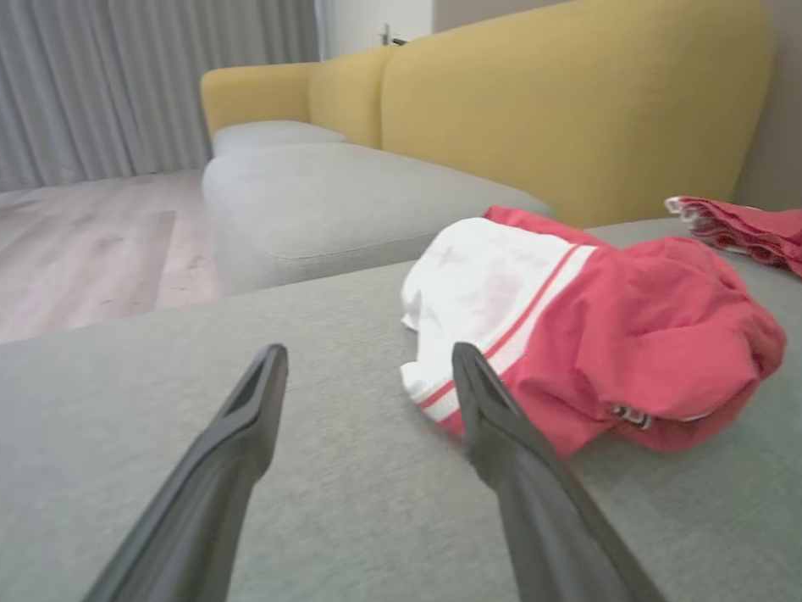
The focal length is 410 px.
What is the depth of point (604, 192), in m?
0.70
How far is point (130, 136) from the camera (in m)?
3.11
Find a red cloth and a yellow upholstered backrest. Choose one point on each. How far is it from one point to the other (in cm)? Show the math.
Red cloth: at (655, 348), depth: about 17.2 cm
Yellow upholstered backrest: at (587, 100), depth: about 68.6 cm
Gap in the image plane: about 46.3 cm
Depth gap = 68.6 - 17.2 = 51.4 cm
Distance = sqrt(gap in the image plane^2 + depth gap^2) = sqrt(46.3^2 + 51.4^2) = 69.2 cm
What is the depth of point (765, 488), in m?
0.17
